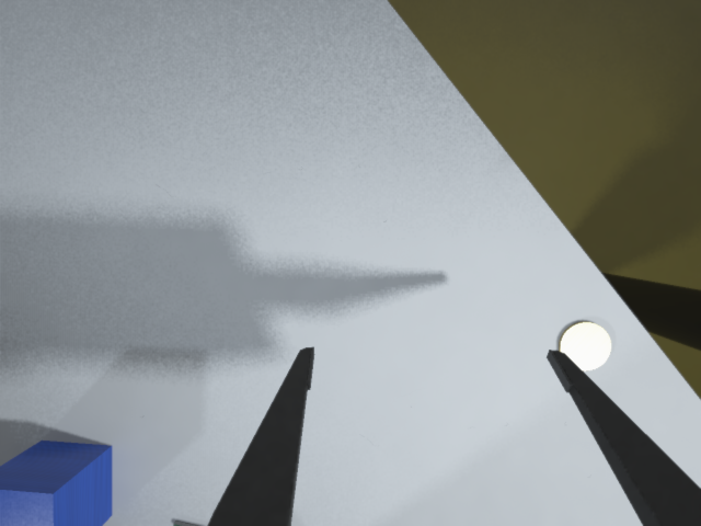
> What's the distance to point (231,378) from the camera position?
207 mm.
> What is the depth value of the cube seen at (57,486)?
180 mm.
> Quick one: point (699,20) or point (311,12), which is farther out from the camera?
Point (699,20).
> If I drew a straight line from the cube seen at (57,486) to the coin seen at (586,344), how long would it be?
255 mm.
> What's the depth of the coin seen at (586,344) in this frame?
193 mm.
> From the camera's point of view, which is nearer: point (555,182) or point (507,444)?
Point (507,444).
